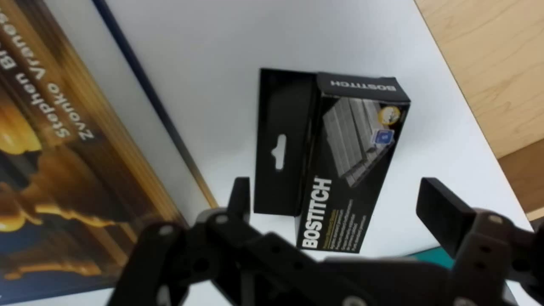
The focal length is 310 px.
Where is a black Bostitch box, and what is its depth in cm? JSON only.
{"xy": [335, 114], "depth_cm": 15.0}
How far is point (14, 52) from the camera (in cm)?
12.6
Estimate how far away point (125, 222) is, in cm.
17.7
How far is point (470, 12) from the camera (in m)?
0.281
